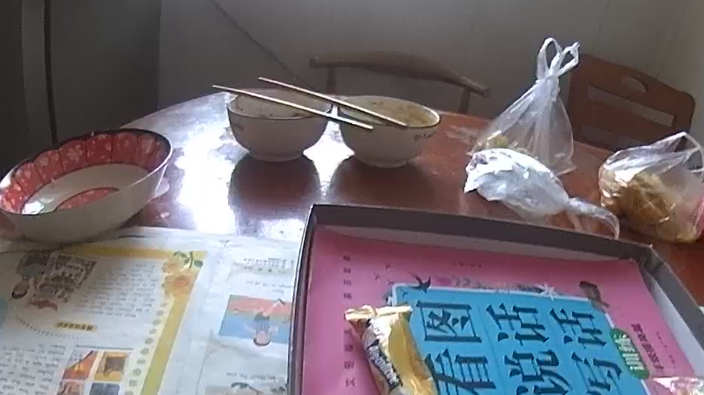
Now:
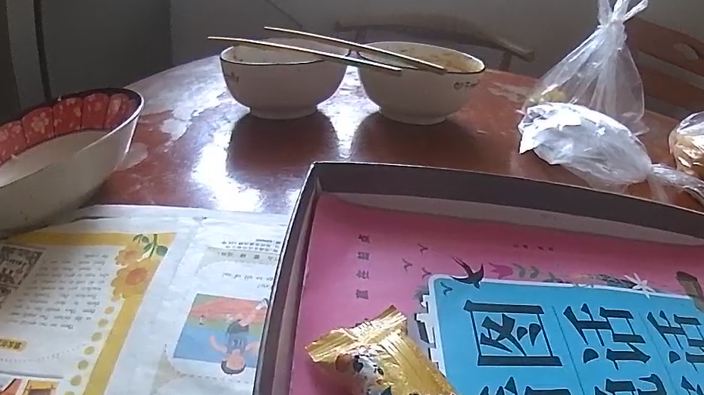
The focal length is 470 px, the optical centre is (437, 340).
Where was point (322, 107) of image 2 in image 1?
[308, 152]
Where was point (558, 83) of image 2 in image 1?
[502, 130]
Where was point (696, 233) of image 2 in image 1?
[601, 252]
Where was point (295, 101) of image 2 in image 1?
[287, 148]
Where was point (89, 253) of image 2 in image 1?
[138, 264]
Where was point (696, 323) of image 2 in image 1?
[590, 317]
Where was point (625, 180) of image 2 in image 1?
[547, 212]
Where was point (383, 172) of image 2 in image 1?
[362, 212]
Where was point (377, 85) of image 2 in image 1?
[352, 135]
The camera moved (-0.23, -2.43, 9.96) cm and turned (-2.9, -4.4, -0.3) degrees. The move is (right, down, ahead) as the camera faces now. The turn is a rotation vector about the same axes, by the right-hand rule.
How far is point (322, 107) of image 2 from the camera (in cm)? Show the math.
Match in image 1: (308, 152)
Lens distortion: too large to triangulate
Depth ≈ 38.6 cm
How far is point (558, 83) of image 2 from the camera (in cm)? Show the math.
Match in image 1: (502, 130)
Lens distortion: too large to triangulate
Depth ≈ 41.5 cm
